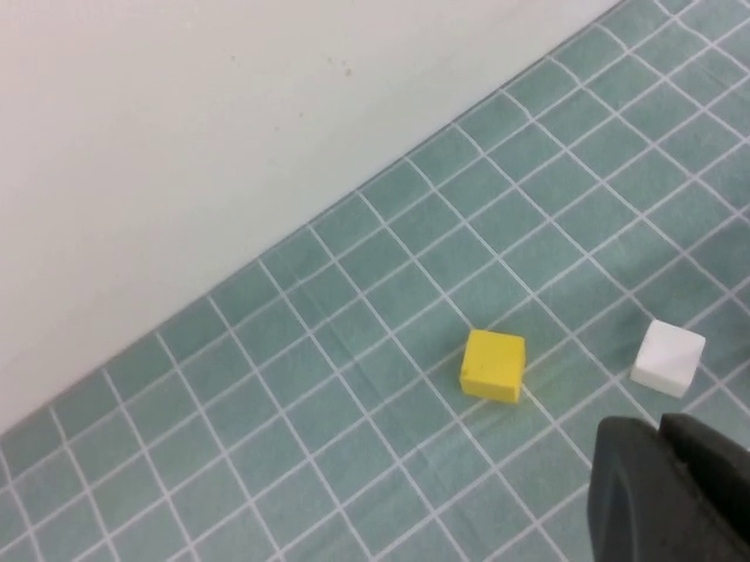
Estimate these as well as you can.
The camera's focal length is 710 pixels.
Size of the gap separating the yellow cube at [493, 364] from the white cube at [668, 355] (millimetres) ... 65
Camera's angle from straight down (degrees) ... 31
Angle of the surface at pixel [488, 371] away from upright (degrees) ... 89
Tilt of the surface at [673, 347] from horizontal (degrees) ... 1
